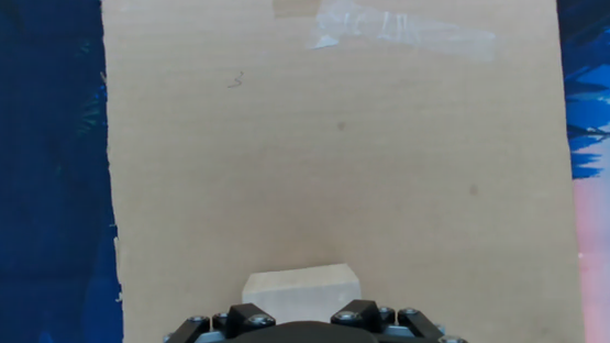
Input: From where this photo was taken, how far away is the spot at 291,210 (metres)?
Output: I'd say 0.312 m.
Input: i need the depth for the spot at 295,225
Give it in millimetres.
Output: The camera is 312 mm from the spot at 295,225.
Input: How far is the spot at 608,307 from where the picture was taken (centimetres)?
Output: 32.4 cm from the camera.
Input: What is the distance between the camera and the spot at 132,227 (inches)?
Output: About 12.2 in from the camera.
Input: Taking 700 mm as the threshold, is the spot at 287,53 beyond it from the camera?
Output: No
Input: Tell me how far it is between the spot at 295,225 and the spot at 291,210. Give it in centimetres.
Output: It's about 1.0 cm.
